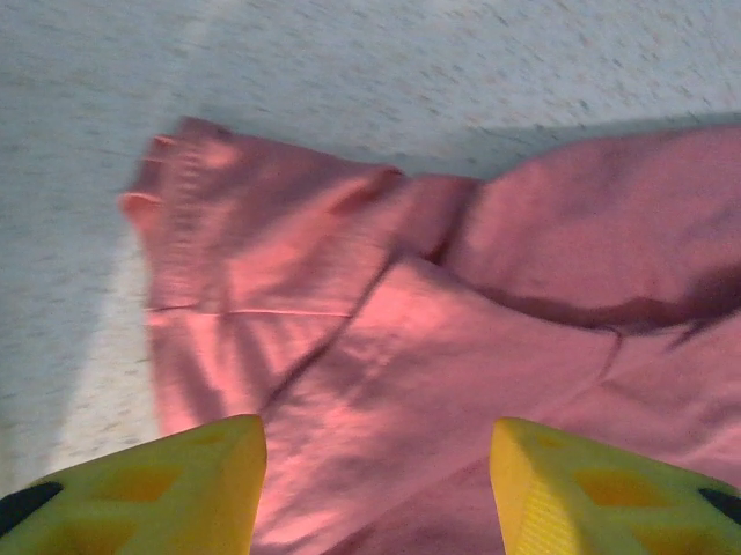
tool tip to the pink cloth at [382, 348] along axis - 9.6 cm.
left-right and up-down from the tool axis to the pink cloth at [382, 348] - Right: 0.2 cm; down: 4.6 cm.
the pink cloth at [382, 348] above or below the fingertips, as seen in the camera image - Above.
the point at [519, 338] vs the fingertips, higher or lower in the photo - Higher.
